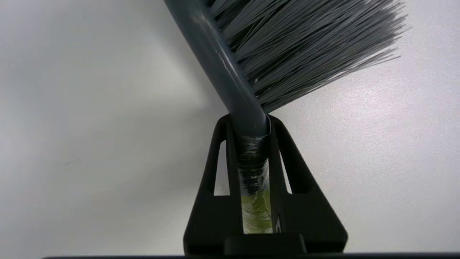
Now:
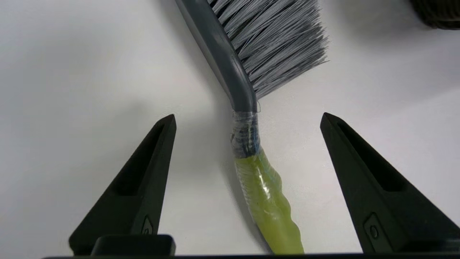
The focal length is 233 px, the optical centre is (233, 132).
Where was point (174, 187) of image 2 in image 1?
out of view
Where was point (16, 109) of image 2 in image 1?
out of view
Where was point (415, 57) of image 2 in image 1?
out of view
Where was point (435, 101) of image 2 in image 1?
out of view
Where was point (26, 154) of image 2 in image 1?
out of view
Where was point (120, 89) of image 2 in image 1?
out of view
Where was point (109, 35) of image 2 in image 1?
out of view
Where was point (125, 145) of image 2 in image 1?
out of view
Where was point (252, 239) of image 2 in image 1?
out of view
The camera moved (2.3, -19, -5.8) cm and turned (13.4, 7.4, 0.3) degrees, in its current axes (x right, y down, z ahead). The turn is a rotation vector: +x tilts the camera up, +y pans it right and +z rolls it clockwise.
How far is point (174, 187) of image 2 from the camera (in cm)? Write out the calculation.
Match in image 1: out of view, so can't triangulate
Estimated depth ≈ 18.6 cm
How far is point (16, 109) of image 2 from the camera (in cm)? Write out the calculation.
Match in image 1: out of view, so can't triangulate
Estimated depth ≈ 17.6 cm
